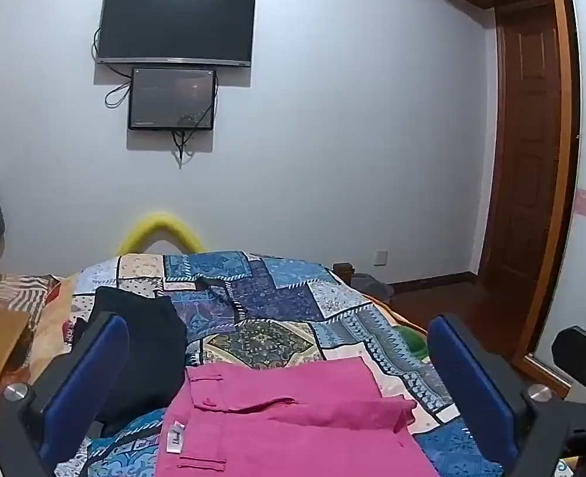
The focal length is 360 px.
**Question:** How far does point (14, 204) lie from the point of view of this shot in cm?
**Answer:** Close to 140 centimeters.

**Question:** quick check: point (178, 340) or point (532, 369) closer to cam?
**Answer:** Point (178, 340) is closer.

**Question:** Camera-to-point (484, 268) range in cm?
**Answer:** About 237 centimeters from the camera.

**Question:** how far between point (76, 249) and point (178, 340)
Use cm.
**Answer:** Best guess: 128 centimeters.

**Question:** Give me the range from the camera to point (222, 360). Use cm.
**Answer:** 62 centimeters from the camera.

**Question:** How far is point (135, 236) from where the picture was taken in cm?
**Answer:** Somewhere near 163 centimeters.

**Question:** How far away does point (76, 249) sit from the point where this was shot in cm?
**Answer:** Roughly 157 centimeters.

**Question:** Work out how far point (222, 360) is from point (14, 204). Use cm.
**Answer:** Roughly 152 centimeters in a straight line.

